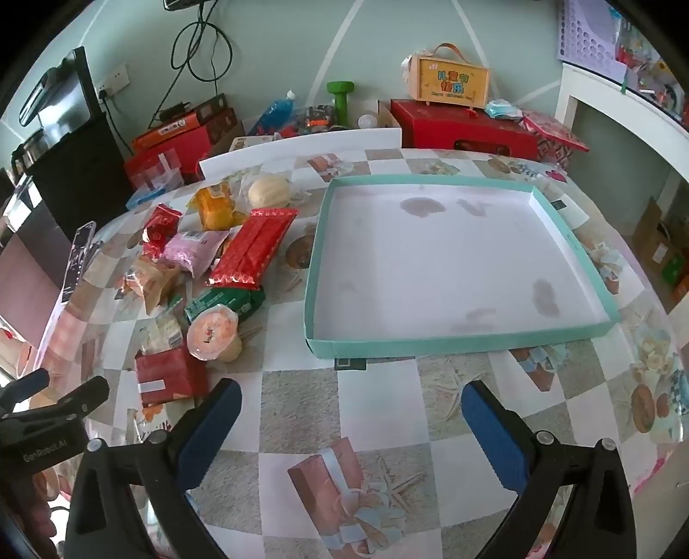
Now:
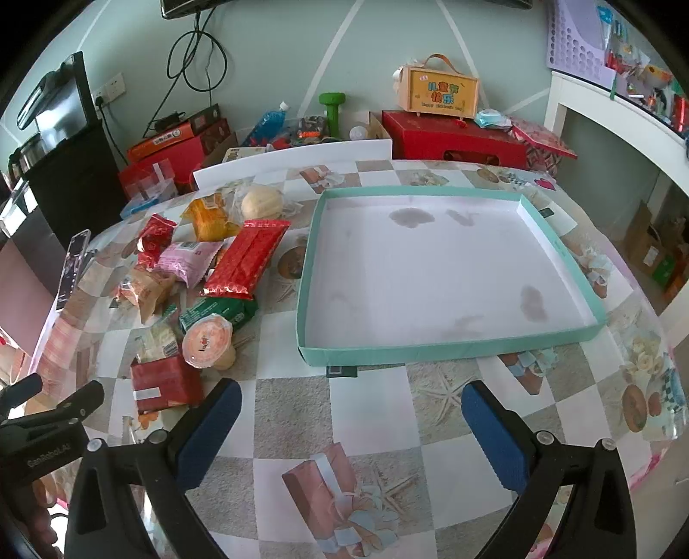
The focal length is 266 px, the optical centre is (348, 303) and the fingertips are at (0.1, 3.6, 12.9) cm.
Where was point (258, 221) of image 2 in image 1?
[265, 209]
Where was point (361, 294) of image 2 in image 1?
[371, 285]
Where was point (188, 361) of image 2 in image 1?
[193, 353]
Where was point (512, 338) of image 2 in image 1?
[525, 333]
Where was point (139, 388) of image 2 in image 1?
[144, 380]
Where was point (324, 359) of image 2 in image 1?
[332, 351]
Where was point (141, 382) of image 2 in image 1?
[145, 374]
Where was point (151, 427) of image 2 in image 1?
[156, 420]
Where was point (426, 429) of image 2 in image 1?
[436, 425]
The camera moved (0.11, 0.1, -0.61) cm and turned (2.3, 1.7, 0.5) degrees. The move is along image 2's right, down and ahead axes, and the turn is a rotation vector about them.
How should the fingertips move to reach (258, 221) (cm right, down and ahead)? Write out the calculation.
Match in image 1: (265, 209)
Lens distortion: small
Corrected for the turn = (265, 209) rotated by (-2.3, -1.7, -0.5) degrees = (257, 221)
Shift in x = 257 - 258 = -1 px, too small to triangulate
Depth: about 29.2 cm
Right of the camera: about -10.8 cm
Down from the camera: about -9.8 cm
Offset = (right, down, depth) - fingertips = (-10.8, -9.8, 29.2) - (0.1, 3.6, 12.9) = (-10.9, -13.4, 16.3) cm
If I closed now, would that point be between the fingertips? no
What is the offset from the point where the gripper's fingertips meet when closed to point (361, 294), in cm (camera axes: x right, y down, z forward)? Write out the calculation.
Match in image 1: (371, 285)
Lens distortion: small
Corrected for the turn = (371, 285) rotated by (-2.3, -1.7, -0.5) degrees = (363, 296)
Shift in x = 363 - 361 = 2 px, too small to triangulate
Depth: about 25.0 cm
Right of the camera = (x - centre x) * depth / focal length = (361 - 348) * 25.0 / 266 = 1.2 cm
Down from the camera = (y - centre y) * depth / focal length = (294 - 303) * 25.0 / 266 = -0.8 cm
Offset = (right, down, depth) - fingertips = (1.2, -0.8, 25.0) - (0.1, 3.6, 12.9) = (1.1, -4.4, 12.1) cm
If I closed now, would that point be between the fingertips? no
